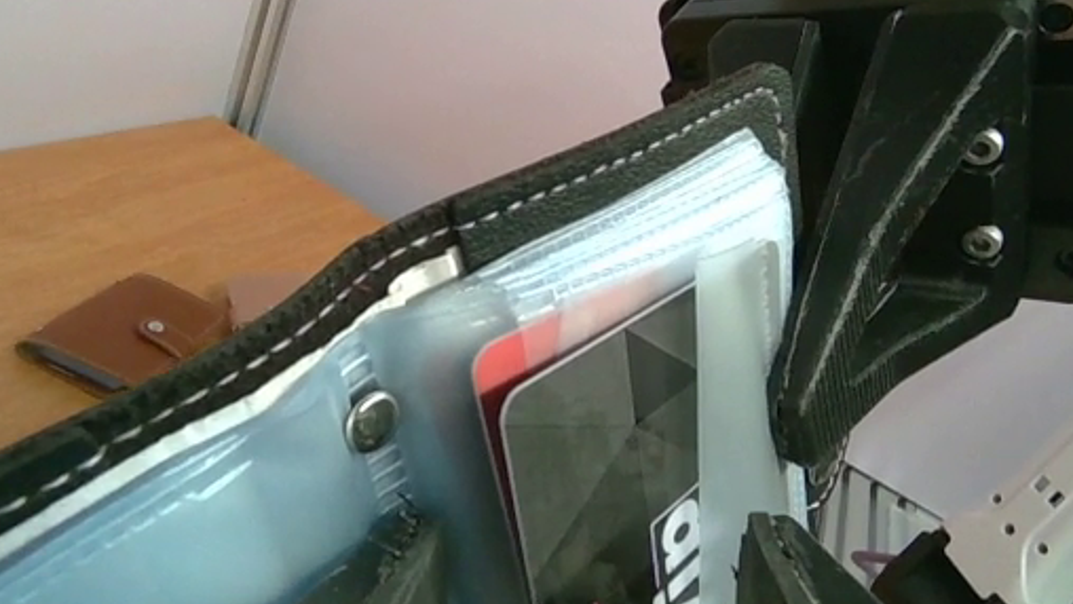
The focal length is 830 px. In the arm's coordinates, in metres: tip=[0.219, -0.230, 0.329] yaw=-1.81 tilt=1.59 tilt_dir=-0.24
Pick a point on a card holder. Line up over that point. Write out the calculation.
Card holder: at (222, 463)
Spot straight below the gripper: (590, 558)
Gap right in the image ≈ -0.039 m
Gap up in the image ≈ -0.017 m (as if seen from straight overhead; perspective puts the point's pixel above the landing spot)
Image right, in the arm's axes = (cos(yaw), sin(yaw)) = (cos(-1.81), sin(-1.81)) = (-0.237, -0.972)
Image up, in the arm's axes = (-sin(yaw), cos(yaw)) = (0.972, -0.237)
Move = gap right · image right + gap up · image up = -0.039 · (-0.237, -0.972) + (-0.017) · (0.972, -0.237) = (-0.007, 0.042) m
Target = tip + move = (0.219, -0.230) + (-0.007, 0.042) = (0.212, -0.188) m
Distance to move = √((-0.007)² + 0.042²) = 0.043 m
Lined up to begin with (within 0.02 m)? 0.043 ≥ 0.02, so no
